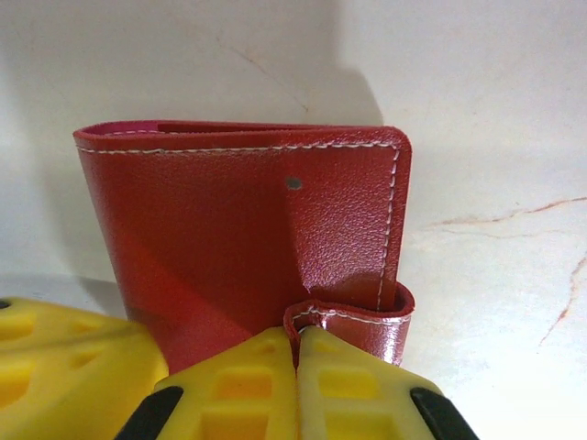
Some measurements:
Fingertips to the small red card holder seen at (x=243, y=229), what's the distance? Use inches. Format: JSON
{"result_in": 1.4}
